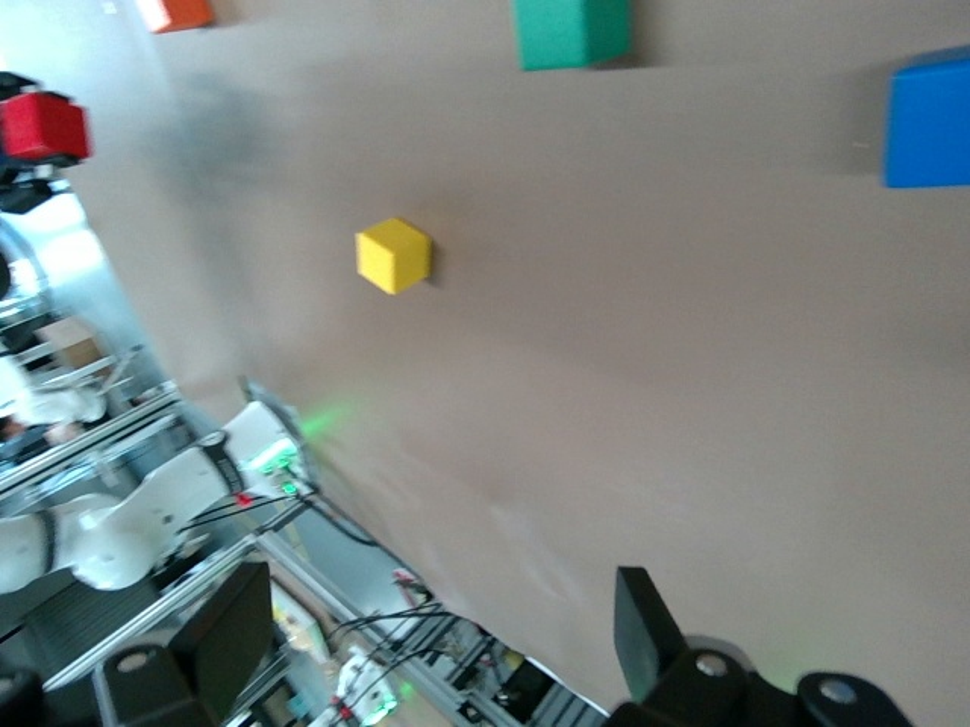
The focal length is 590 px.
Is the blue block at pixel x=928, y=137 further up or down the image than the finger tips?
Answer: up
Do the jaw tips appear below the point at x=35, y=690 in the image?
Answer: no
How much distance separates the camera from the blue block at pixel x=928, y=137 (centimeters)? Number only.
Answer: 24.2
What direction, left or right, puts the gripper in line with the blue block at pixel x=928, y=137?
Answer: right
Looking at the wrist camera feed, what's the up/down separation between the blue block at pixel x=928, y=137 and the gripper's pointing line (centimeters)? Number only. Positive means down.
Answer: -14.5
